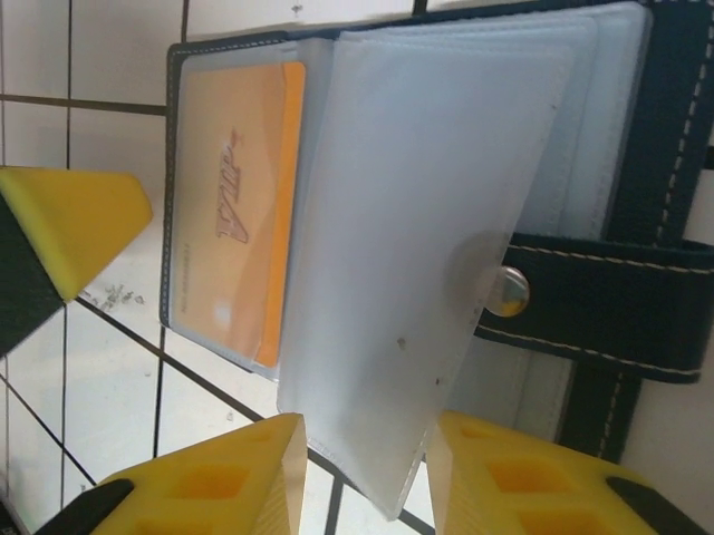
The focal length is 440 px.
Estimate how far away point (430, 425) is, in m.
0.088
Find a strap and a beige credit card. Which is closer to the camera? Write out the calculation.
Strap: at (616, 307), depth ≈ 7.2 cm
Beige credit card: at (239, 127), depth ≈ 13.2 cm
Comparison: 7.2 < 13.2
Closer: strap
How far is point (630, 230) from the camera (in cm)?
7.6
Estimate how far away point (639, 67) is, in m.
0.073
